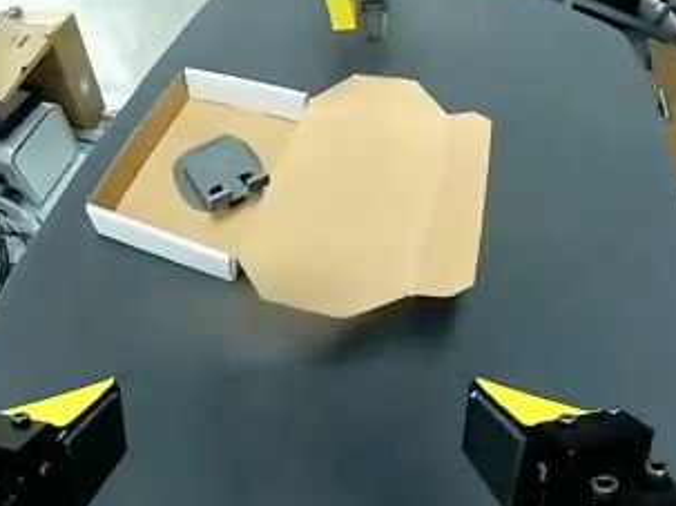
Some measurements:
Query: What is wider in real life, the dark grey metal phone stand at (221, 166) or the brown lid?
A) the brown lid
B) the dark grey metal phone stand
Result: A)
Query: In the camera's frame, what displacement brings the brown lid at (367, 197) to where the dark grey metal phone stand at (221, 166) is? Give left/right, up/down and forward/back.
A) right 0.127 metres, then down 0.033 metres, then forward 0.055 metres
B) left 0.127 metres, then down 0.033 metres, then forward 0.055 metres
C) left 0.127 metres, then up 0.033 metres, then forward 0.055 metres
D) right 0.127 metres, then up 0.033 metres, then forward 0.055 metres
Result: C)
